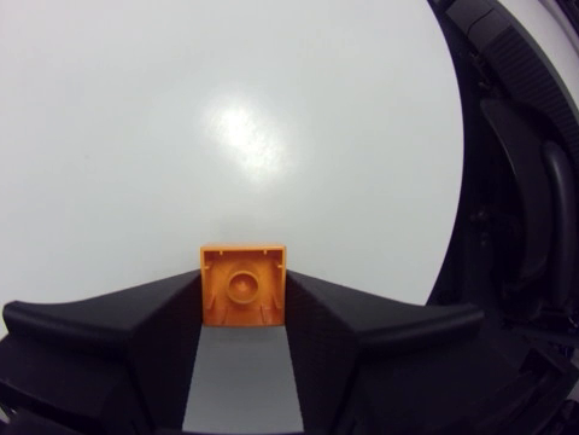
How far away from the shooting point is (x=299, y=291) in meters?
0.086

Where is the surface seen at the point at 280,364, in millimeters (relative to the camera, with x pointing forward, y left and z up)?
(139, 3, -83)

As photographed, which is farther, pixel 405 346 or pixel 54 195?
pixel 54 195

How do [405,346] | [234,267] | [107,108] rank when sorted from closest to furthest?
1. [405,346]
2. [234,267]
3. [107,108]

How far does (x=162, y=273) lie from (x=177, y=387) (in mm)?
78

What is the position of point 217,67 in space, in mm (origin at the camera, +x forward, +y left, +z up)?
(142, 40, 89)

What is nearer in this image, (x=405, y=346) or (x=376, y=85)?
(x=405, y=346)

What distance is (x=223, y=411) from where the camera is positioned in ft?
0.431

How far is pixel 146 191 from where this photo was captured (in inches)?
5.14

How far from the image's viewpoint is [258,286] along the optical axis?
0.344 feet

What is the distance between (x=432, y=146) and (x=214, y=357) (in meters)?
0.189

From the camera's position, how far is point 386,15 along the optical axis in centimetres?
17.2

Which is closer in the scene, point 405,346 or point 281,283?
point 405,346

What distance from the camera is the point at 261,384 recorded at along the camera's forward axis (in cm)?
13.7

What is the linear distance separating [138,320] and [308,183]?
0.117 m

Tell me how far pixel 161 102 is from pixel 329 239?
0.123m

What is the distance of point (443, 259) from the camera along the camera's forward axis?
0.538 feet

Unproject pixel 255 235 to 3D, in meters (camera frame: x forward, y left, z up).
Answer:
(0.141, 0.018, -0.009)

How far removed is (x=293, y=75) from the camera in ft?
0.494

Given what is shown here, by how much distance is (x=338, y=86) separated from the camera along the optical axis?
0.511ft

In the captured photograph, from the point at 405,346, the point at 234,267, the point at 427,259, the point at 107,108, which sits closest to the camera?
the point at 405,346

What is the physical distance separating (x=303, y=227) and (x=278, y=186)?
2.5 cm

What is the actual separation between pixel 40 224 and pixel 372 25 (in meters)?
0.269
